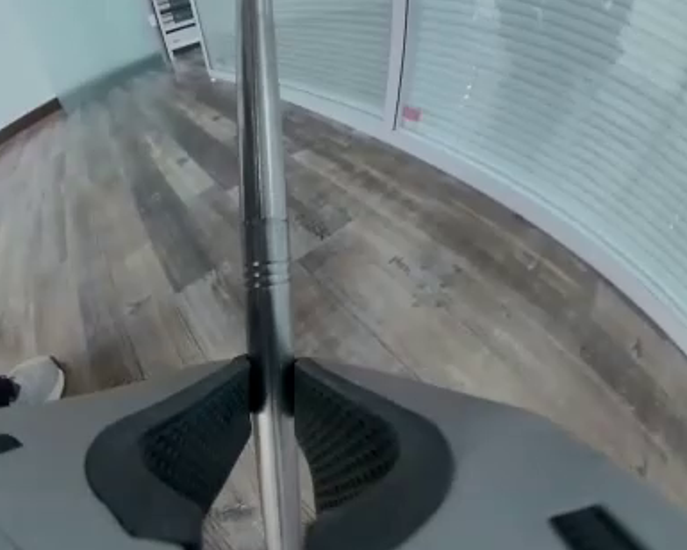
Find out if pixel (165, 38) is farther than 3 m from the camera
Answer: nope
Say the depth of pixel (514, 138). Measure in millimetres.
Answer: 450 mm
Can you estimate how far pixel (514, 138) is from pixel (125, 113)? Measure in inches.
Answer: 52.6 in
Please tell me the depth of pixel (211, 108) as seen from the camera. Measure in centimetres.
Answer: 73.0 cm
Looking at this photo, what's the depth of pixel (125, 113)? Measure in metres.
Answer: 0.751 m
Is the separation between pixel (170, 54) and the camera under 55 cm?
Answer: nope
